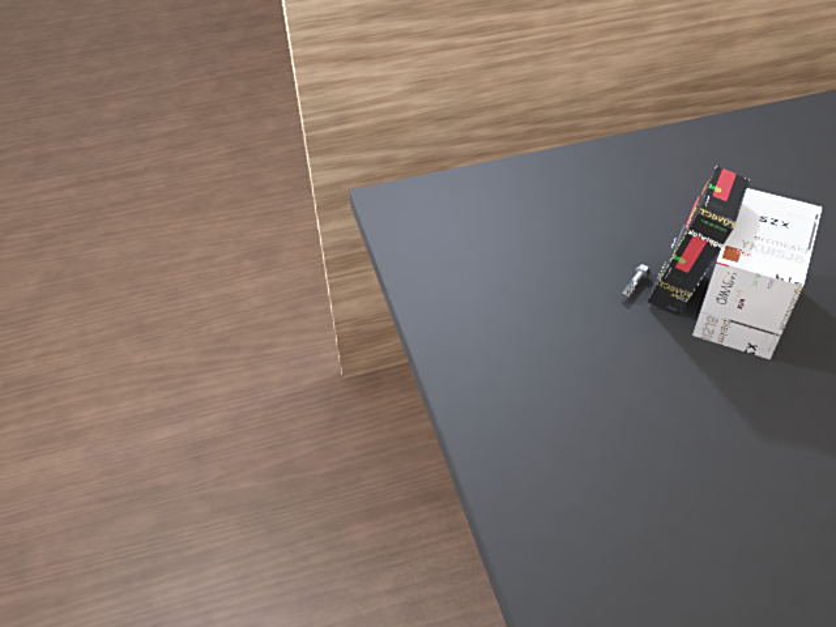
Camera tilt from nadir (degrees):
43
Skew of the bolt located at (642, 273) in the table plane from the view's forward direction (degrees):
38
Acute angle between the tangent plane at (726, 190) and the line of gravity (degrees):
79
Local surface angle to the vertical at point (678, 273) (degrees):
0
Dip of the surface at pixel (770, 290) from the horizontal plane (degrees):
90
